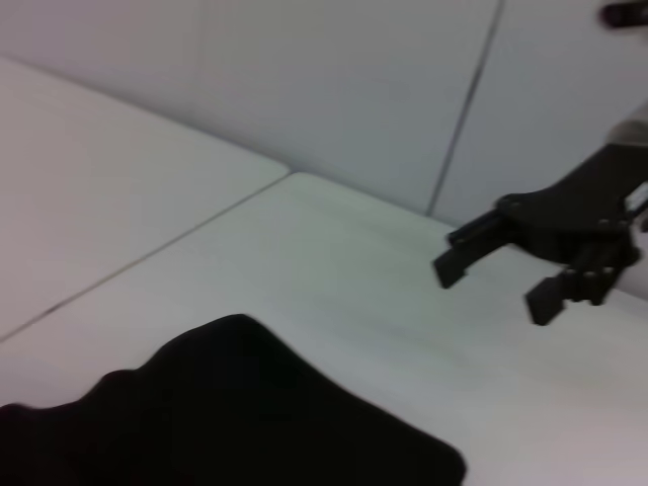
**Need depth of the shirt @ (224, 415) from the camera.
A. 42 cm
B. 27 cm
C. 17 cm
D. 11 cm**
A.

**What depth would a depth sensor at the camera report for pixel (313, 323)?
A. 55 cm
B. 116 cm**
A.

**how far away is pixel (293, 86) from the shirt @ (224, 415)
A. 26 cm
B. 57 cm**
B.

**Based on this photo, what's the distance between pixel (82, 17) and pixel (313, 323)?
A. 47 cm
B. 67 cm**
B.

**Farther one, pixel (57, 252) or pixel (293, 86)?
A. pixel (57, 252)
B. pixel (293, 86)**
B.

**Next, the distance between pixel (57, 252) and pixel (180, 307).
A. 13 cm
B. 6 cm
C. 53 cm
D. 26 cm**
A.

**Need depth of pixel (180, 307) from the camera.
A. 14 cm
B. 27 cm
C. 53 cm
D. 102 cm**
C.

